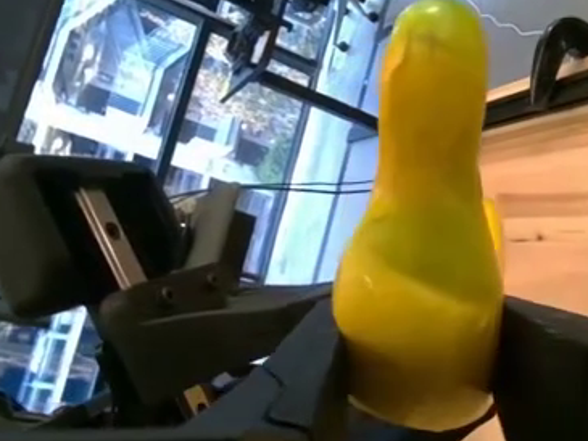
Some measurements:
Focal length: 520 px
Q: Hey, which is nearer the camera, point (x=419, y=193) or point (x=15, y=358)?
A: point (x=419, y=193)
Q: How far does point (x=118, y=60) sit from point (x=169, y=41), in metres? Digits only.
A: 0.32
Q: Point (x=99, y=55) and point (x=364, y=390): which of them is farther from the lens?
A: point (x=99, y=55)
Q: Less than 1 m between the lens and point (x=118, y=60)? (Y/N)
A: N.
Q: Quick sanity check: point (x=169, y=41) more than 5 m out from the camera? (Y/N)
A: N.
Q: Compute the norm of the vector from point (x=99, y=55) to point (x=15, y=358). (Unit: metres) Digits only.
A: 1.78
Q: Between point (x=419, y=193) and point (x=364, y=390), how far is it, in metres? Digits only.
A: 0.04
